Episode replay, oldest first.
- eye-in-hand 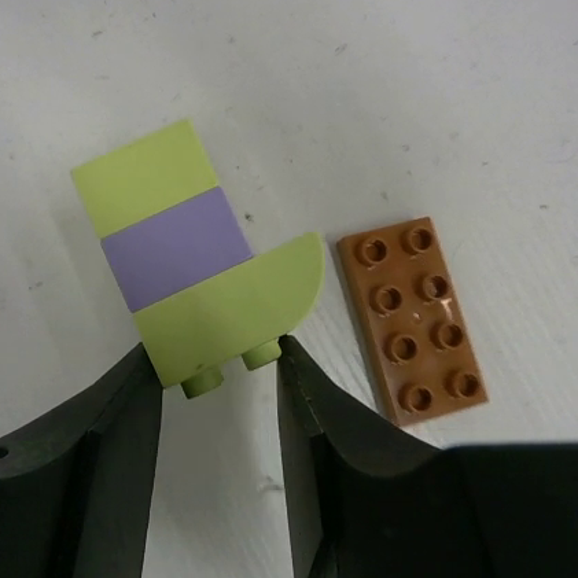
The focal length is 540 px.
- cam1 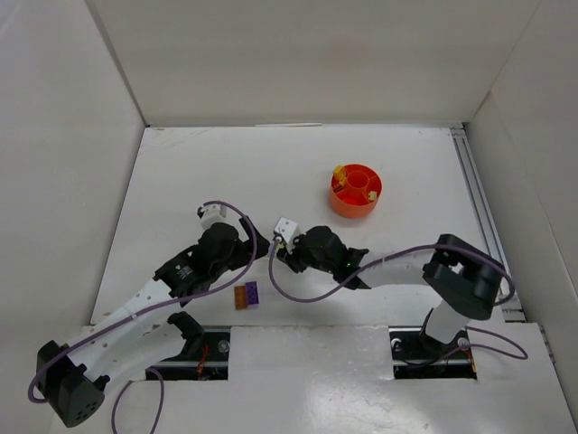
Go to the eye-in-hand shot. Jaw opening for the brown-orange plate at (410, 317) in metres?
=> 0.03 meters
